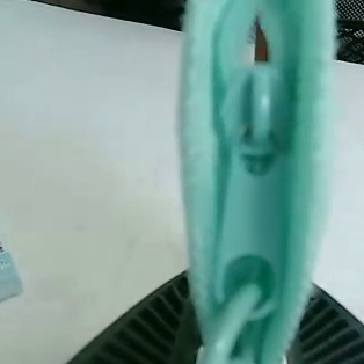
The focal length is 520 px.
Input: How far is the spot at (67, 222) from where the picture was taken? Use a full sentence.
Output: The estimated depth of the spot at (67, 222) from the camera is 323 millimetres.
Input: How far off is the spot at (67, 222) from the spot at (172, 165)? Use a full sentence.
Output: Taking depth into account, the spot at (172, 165) and the spot at (67, 222) are 79 millimetres apart.
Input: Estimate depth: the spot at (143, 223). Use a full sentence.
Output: The spot at (143, 223) lies at roughly 322 millimetres from the camera.
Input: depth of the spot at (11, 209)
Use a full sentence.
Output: The spot at (11, 209) lies at roughly 332 millimetres from the camera.
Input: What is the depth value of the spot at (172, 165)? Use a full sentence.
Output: The spot at (172, 165) has a depth from the camera of 361 millimetres.
